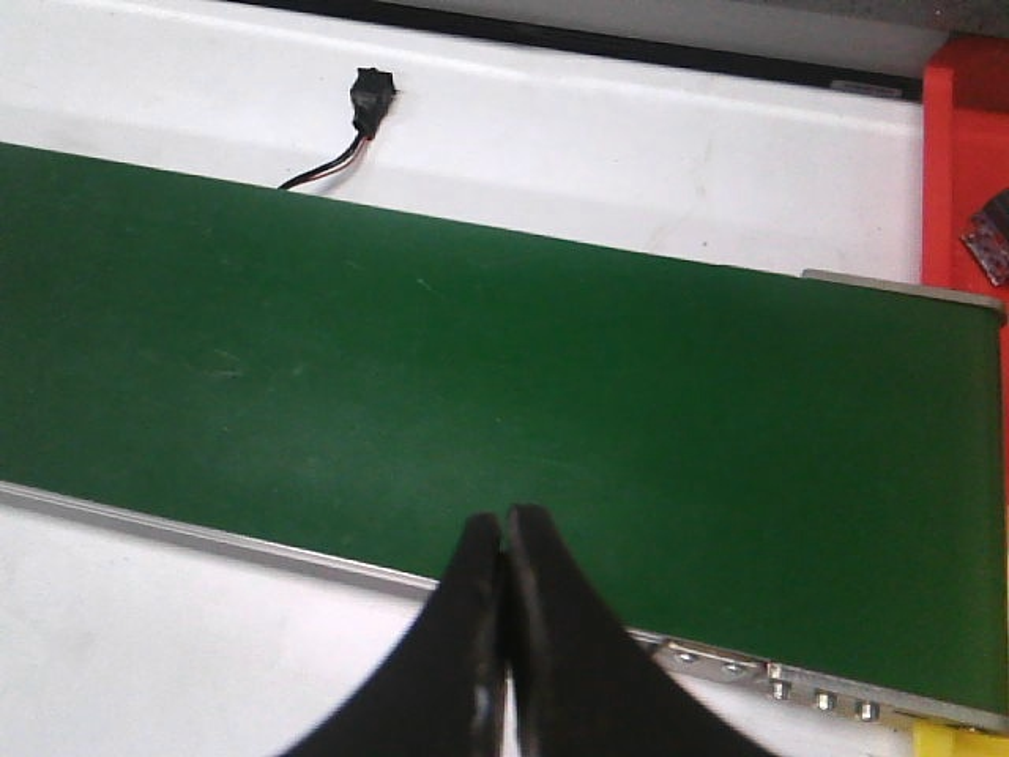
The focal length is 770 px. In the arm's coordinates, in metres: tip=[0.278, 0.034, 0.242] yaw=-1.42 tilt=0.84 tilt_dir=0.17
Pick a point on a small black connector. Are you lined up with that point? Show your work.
Small black connector: pixel (372, 93)
Where the gripper would land if lowered straight down: (534, 683)
Gap right in the image ≈ -0.080 m
Gap up in the image ≈ 0.312 m
Image right, in the arm's axes = (cos(yaw), sin(yaw)) = (cos(-1.42), sin(-1.42)) = (0.150, -0.989)
Image up, in the arm's axes = (-sin(yaw), cos(yaw)) = (0.989, 0.150)
Move = gap right * image right + gap up * image up = -0.080 * (0.150, -0.989) + 0.312 * (0.989, 0.150) = (0.297, 0.126) m
Target = tip + move = (0.278, 0.034) + (0.297, 0.126) = (0.575, 0.160) m
Length of the move = sqrt(0.297^2 + 0.126^2) = 0.323 m
Lined up (within 0.02 m)? 0.323 >= 0.02, so no
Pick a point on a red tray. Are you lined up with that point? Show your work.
Red tray: pixel (968, 71)
Where the gripper would land if lowered straight down: (534, 683)
Gap right in the image ≈ 0.236 m
Gap up in the image ≈ 0.293 m
Image right, in the arm's axes = (cos(yaw), sin(yaw)) = (cos(-1.42), sin(-1.42)) = (0.150, -0.989)
Image up, in the arm's axes = (-sin(yaw), cos(yaw)) = (0.989, 0.150)
Move = gap right * image right + gap up * image up = 0.236 * (0.150, -0.989) + 0.293 * (0.989, 0.150) = (0.325, -0.189) m
Target = tip + move = (0.278, 0.034) + (0.325, -0.189) = (0.603, -0.155) m
Length of the move = sqrt(0.325^2 + (-0.189)^2) = 0.376 m
Lined up (within 0.02 m)? 0.376 >= 0.02, so no
